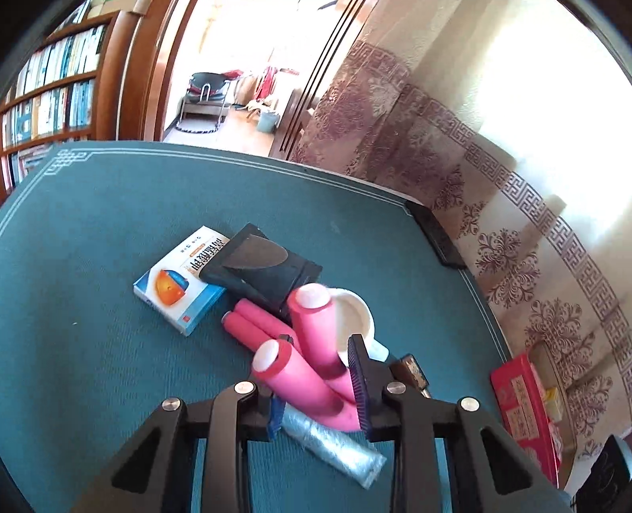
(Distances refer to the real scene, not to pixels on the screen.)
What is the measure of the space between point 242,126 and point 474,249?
324.8cm

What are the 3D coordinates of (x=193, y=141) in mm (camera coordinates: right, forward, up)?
(-1279, 2141, 1234)

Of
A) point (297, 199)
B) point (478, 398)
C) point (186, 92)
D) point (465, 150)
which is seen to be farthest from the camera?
point (186, 92)

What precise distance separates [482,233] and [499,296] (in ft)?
0.402

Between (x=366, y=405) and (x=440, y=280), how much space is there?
31.7 cm

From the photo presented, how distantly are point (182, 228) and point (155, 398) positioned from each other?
6.17 inches

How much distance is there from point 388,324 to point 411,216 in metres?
0.277

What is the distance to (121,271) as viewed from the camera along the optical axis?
0.513ft

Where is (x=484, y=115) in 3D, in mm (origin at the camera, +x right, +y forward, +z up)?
(368, 381, 325)

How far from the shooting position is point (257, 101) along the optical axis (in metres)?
3.198

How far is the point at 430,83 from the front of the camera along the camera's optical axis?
33.2 centimetres

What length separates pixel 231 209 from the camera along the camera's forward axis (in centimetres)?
25.6

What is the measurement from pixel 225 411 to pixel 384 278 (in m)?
0.247

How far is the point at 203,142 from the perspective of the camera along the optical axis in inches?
86.47

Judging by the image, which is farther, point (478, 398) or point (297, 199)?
point (297, 199)

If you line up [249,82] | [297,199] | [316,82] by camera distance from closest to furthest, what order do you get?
[297,199], [316,82], [249,82]

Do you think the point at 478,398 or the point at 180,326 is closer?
the point at 180,326

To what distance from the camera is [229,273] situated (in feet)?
0.546

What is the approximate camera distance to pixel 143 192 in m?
0.221

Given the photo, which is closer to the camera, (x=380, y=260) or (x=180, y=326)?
(x=180, y=326)

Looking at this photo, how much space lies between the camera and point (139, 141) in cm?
28.1

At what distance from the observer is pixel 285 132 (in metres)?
1.070

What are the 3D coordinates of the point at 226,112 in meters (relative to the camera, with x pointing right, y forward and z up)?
(-1.163, 2.654, 1.909)
